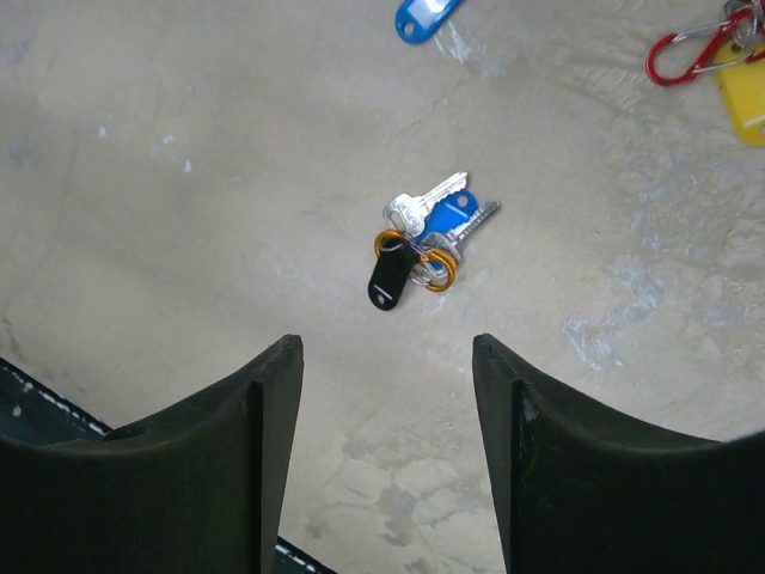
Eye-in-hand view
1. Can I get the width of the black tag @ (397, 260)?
It's about 20mm across.
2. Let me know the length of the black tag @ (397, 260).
I'd put the black tag @ (397, 260) at 44mm.
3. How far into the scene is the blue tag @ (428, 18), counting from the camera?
Close to 240mm.
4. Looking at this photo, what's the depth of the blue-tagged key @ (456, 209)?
Approximately 260mm.
